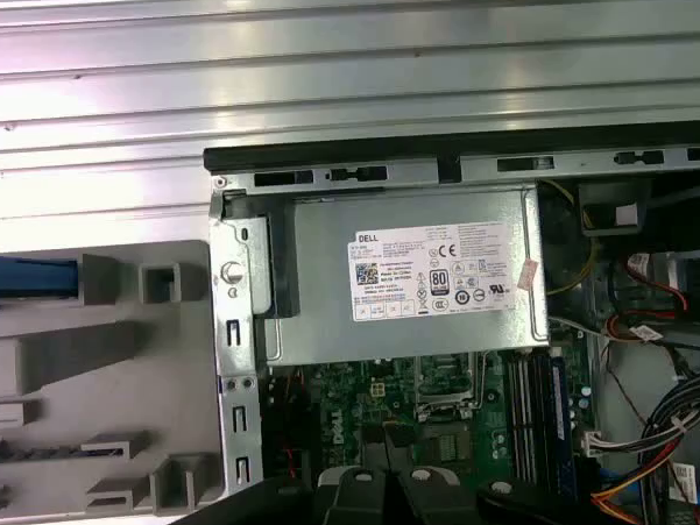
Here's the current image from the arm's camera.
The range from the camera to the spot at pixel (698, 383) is twelve inches.
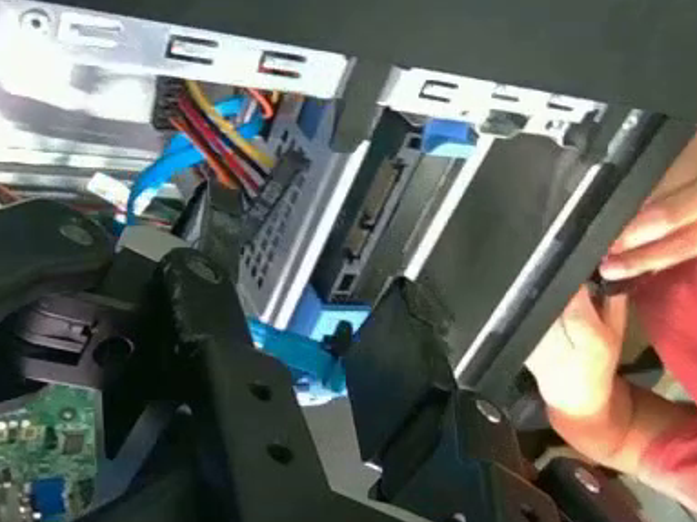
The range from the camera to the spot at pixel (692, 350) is thirty inches.
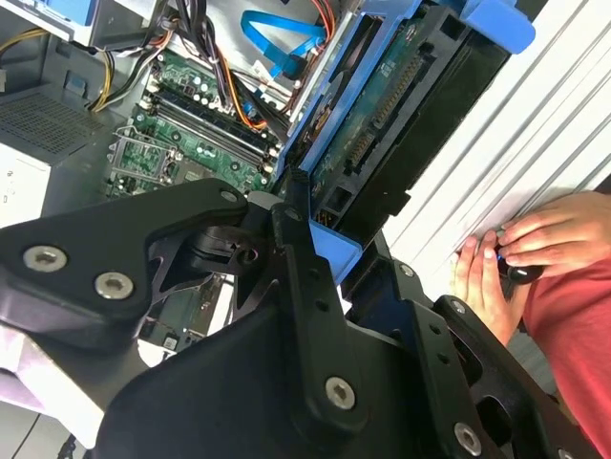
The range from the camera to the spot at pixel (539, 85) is seventeen inches.
